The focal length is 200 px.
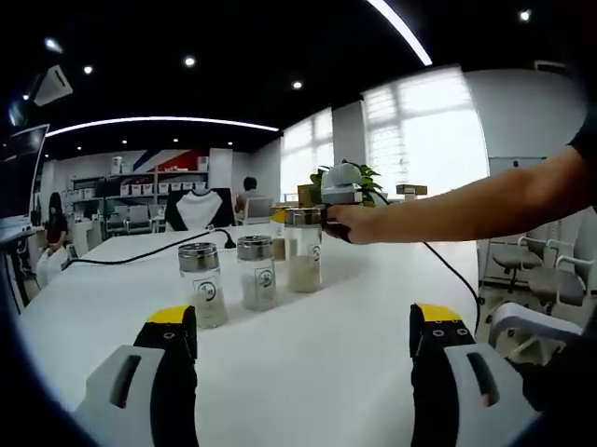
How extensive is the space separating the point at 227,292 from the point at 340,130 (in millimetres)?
3211

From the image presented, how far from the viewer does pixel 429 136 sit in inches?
72.98

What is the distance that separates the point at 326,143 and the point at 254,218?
1.83 metres

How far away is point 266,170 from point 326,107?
7.867ft

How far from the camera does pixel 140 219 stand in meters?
3.00

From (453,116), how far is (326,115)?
225.1 cm

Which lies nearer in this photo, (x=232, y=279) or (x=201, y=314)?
(x=201, y=314)

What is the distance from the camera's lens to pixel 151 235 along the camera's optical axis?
30.67 inches

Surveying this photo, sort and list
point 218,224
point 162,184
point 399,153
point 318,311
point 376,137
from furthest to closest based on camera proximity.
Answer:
point 162,184, point 376,137, point 399,153, point 218,224, point 318,311

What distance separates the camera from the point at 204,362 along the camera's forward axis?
0.385ft

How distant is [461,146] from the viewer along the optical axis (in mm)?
1559

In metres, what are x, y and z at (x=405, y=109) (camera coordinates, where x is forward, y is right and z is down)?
(2.029, 1.337, -1.497)

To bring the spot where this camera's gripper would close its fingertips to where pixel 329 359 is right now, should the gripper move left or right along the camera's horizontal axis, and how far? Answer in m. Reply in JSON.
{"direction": "right", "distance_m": 0.024}

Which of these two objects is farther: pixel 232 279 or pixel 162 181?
pixel 162 181

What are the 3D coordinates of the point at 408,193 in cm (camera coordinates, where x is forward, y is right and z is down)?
(102.6, 60.8, -17.1)

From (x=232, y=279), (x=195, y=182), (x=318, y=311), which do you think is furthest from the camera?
(x=195, y=182)

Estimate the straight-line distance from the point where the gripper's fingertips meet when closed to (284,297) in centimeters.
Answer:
14.7

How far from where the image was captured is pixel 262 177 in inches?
199.82

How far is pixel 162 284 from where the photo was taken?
26.1 centimetres

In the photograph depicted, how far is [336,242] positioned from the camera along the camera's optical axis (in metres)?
0.65

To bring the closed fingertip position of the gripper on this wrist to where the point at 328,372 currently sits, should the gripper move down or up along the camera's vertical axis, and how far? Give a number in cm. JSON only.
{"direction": "down", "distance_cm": 6.7}

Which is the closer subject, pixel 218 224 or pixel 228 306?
pixel 228 306

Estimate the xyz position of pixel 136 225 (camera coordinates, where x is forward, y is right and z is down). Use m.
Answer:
(2.905, -3.411, 0.072)

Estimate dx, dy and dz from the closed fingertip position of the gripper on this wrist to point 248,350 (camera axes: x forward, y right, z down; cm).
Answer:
(2.0, -4.8, 6.5)

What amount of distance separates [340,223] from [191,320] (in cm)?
28.7

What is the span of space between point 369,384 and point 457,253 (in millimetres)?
480

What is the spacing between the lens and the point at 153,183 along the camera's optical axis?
3.60 meters
